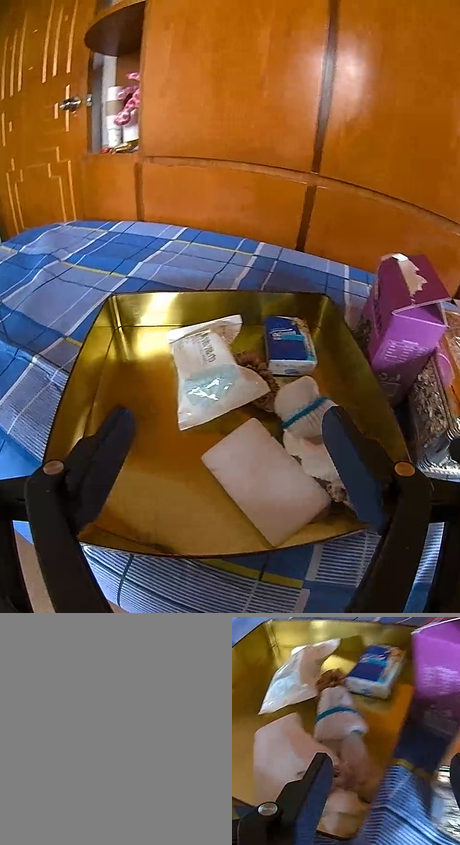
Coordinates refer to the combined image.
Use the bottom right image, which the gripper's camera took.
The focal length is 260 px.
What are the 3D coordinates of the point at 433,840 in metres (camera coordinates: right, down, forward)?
(0.067, 0.092, 0.195)

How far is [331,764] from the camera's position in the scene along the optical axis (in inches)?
4.76

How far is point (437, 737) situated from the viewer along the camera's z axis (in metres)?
0.26

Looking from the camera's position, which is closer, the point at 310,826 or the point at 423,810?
the point at 310,826

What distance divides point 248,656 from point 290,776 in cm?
25.0

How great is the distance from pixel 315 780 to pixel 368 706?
0.691ft

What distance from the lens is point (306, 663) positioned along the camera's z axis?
0.30m

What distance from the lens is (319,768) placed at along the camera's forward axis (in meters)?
0.11

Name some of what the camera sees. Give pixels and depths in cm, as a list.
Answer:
- purple carton [456, 663]: 18.0 cm
- tray [243, 688]: 36.7 cm

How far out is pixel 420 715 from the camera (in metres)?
0.25

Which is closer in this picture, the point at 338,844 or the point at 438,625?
the point at 438,625

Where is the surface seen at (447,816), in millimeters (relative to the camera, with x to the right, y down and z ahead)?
(65, 59, 160)

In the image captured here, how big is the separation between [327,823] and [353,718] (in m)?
0.10

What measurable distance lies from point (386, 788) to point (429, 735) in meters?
0.07

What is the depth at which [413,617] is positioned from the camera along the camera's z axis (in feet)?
1.36

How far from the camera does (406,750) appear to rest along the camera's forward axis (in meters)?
0.25

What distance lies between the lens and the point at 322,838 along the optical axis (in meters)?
0.21
